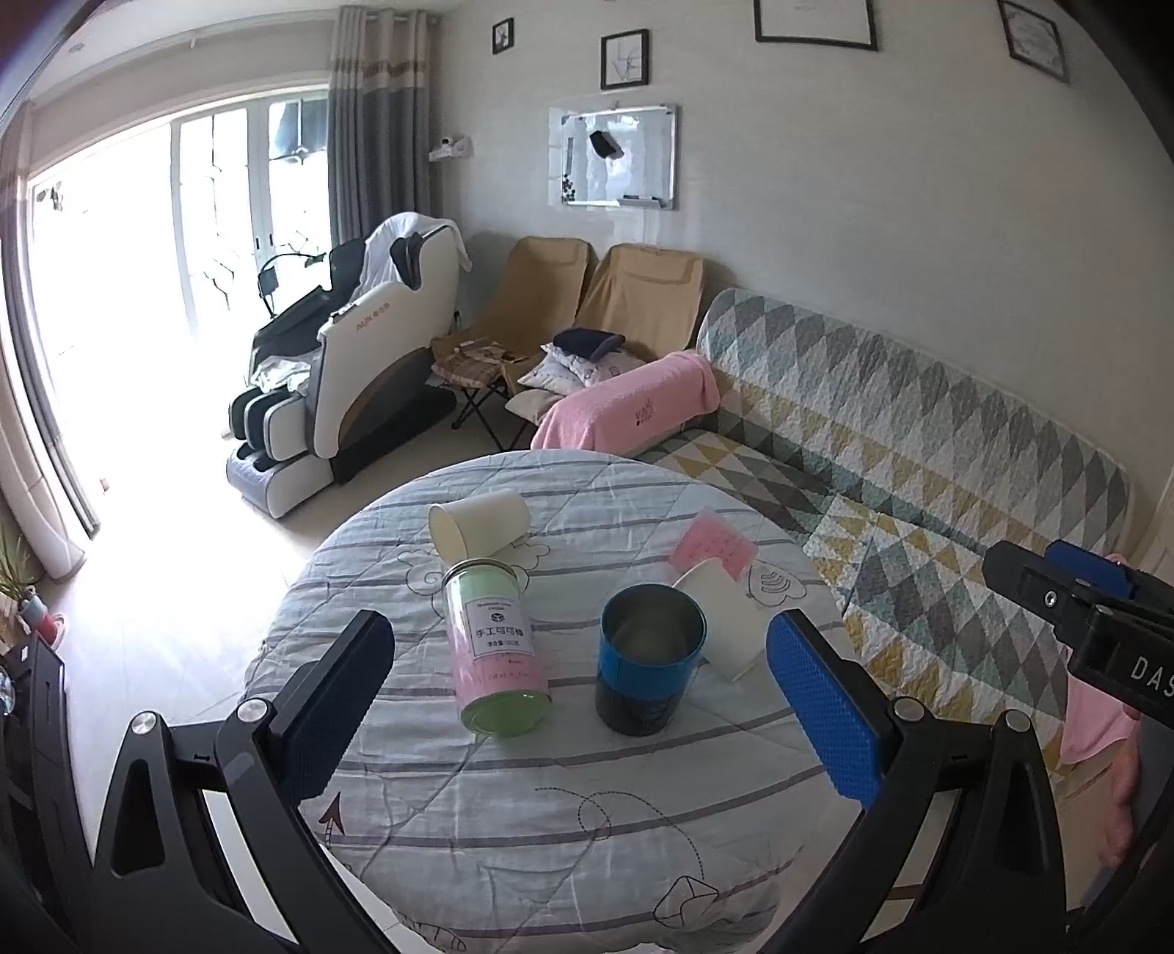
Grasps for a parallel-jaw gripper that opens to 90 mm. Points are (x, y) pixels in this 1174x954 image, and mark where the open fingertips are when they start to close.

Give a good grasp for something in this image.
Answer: [[437, 651], [544, 633]]

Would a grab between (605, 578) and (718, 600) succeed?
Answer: No

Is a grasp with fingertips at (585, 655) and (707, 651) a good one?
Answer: Yes

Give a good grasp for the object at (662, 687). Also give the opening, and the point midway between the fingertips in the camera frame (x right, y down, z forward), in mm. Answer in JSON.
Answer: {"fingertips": [[584, 636], [711, 663]], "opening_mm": 86, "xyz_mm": [46, 109, 279]}

